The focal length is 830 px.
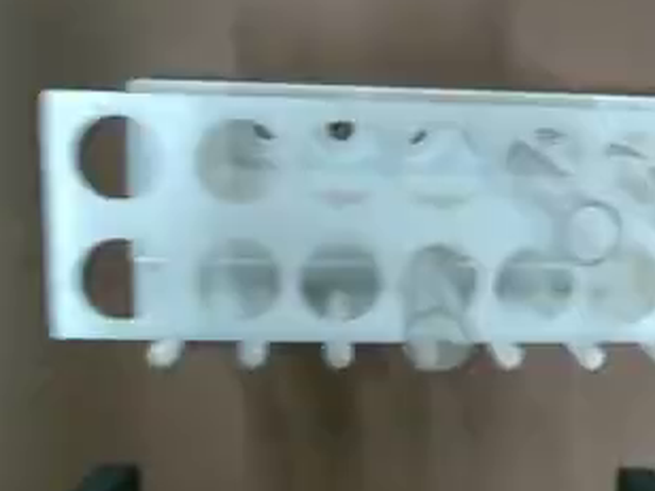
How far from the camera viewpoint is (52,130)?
228mm

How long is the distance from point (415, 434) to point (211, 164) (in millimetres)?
170

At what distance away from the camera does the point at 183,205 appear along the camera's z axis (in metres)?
0.230

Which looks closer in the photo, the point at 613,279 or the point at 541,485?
the point at 613,279

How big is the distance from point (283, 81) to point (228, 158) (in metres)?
0.090

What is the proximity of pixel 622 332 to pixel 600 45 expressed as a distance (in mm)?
129

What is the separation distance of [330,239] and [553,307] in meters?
0.068

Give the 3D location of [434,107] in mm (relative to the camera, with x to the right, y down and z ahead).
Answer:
(30, -38, 226)

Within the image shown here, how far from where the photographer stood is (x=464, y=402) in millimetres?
345

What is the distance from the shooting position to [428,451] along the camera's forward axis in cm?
35.0

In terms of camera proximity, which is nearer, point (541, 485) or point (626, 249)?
point (626, 249)

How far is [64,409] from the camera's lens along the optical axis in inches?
13.67

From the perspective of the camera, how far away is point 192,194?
0.229 metres

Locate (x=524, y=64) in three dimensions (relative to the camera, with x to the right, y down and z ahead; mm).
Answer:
(76, -70, 312)

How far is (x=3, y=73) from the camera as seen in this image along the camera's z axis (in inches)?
12.47

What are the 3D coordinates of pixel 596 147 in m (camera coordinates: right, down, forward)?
(0.076, -0.028, 0.224)

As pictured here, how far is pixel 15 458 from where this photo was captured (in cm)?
35.2

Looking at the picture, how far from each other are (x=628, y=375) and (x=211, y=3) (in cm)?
22.6

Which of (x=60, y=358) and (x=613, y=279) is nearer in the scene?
(x=613, y=279)

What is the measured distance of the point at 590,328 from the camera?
237 millimetres

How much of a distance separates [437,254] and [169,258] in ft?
0.244
